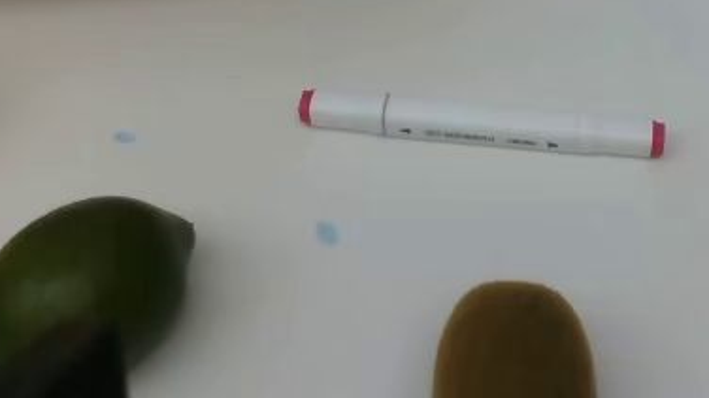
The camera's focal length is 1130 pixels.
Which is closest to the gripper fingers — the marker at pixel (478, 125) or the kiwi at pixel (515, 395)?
kiwi
